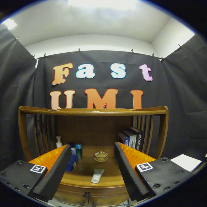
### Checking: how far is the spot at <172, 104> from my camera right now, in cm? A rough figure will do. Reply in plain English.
From the viewpoint of this photo, the spot at <172, 104> is 101 cm away.

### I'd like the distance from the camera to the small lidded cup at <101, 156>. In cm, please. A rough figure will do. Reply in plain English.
The depth of the small lidded cup at <101, 156> is 54 cm.

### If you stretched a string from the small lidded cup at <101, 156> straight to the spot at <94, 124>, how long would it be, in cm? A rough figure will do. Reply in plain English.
The vector from the small lidded cup at <101, 156> to the spot at <94, 124> has a length of 27 cm.

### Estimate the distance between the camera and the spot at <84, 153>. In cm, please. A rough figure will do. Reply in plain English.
The spot at <84, 153> sits 63 cm from the camera.

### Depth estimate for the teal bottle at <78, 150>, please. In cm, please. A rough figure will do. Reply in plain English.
Looking through the camera, the teal bottle at <78, 150> is about 58 cm away.

